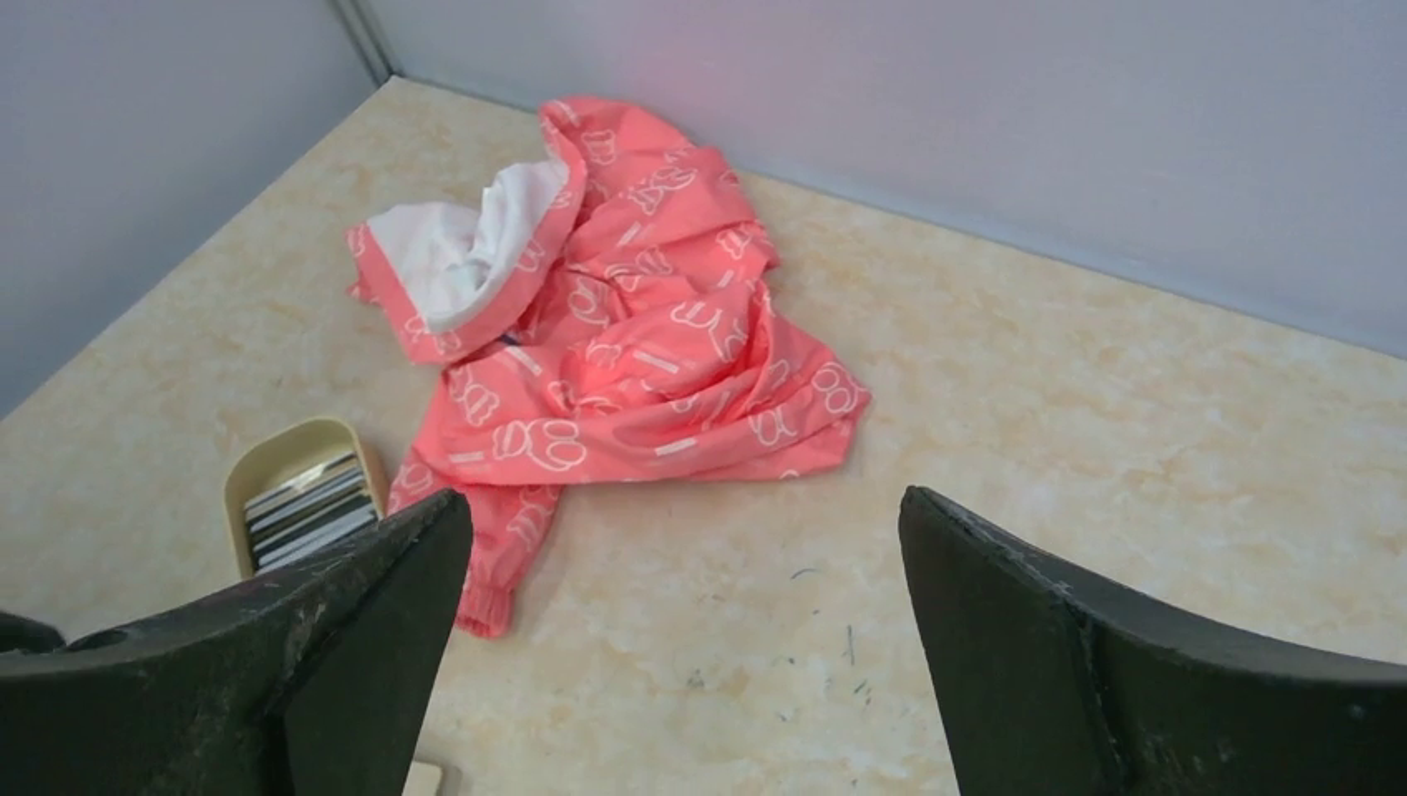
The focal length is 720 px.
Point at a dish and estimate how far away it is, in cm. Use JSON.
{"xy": [307, 456], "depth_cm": 54.5}
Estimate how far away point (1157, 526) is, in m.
0.476
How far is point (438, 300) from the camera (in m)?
0.582
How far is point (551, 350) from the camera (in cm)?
51.4
